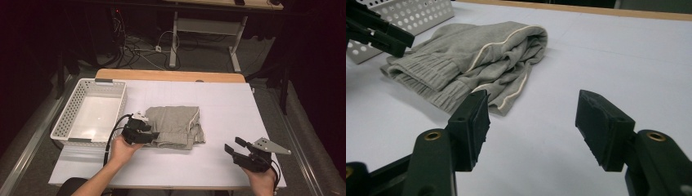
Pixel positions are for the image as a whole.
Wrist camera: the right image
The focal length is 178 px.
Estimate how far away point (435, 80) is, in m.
0.21
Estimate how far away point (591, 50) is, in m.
0.29
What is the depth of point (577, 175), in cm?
15.5
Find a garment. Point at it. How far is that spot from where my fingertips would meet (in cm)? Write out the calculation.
Where the fingertips would meet: at (532, 108), depth ≈ 11.2 cm
Garment: at (481, 53), depth ≈ 23.9 cm
Ahead = object depth - fingertip depth = 23.9 - 11.2 = 12.7 cm
Right of the fingertips ≈ -6.0 cm
Down from the fingertips ≈ -6.6 cm
Total distance = √(ahead² + right² + down²) = √(12.7² + (-6.0)² + (-6.6)²) = 15.5 cm
